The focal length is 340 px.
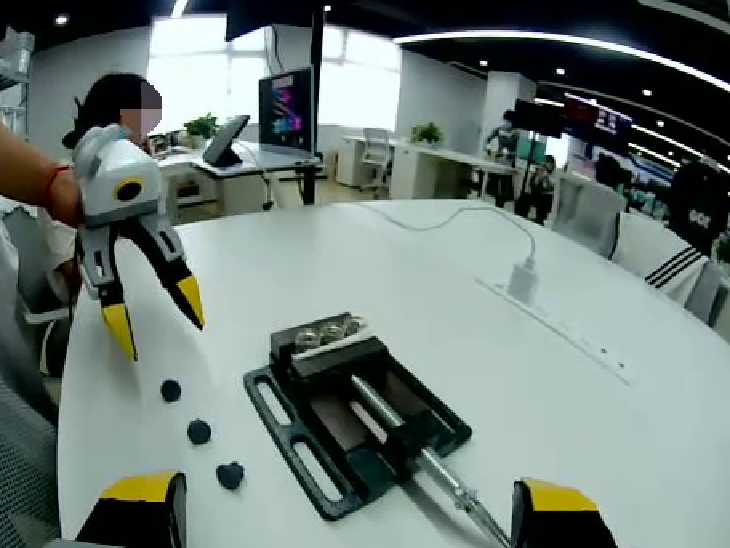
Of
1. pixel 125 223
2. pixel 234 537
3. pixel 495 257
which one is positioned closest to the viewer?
pixel 234 537

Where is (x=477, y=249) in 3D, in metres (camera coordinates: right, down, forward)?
(0.230, -0.054, 0.669)

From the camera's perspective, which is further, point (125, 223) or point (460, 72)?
point (460, 72)

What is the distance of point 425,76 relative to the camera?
15.666ft

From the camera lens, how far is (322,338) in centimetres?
26.5

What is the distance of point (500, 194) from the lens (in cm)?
364.9

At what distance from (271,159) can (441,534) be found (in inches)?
33.46

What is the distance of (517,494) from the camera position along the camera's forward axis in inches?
3.62

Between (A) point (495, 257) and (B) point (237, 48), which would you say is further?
(B) point (237, 48)

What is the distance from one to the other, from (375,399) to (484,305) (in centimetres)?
28.2

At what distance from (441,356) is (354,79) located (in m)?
4.92

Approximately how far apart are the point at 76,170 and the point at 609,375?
601 mm

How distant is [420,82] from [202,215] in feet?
12.84

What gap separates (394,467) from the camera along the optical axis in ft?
0.62

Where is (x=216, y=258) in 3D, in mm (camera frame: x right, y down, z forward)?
(-231, -28, 498)

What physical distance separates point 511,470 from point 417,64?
5.68m

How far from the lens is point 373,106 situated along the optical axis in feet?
15.17

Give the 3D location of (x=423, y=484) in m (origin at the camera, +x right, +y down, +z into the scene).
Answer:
(0.044, 0.144, 0.201)

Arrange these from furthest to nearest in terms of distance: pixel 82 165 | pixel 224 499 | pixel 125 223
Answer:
pixel 125 223, pixel 82 165, pixel 224 499

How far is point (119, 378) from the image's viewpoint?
0.805ft

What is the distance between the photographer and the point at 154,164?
0.24 meters

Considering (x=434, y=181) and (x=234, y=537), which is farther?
(x=434, y=181)

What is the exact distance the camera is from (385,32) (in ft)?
13.58
